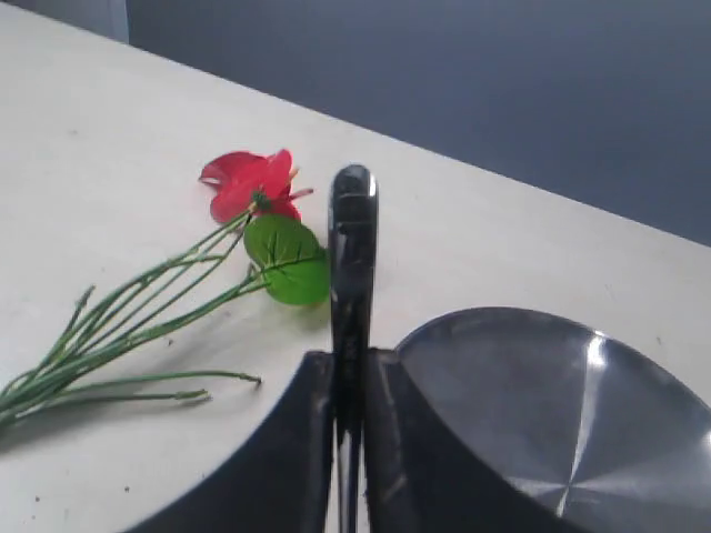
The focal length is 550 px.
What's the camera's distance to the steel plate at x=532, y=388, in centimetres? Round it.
Maybe 38 centimetres.
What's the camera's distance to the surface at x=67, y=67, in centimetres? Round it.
Looks like 63 centimetres.
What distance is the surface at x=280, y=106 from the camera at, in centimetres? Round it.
65 centimetres from the camera.
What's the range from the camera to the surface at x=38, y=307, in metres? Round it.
I'd estimate 0.36 metres.
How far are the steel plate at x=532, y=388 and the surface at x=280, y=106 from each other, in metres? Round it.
Just about 0.43 metres.
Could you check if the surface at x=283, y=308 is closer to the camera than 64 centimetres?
yep
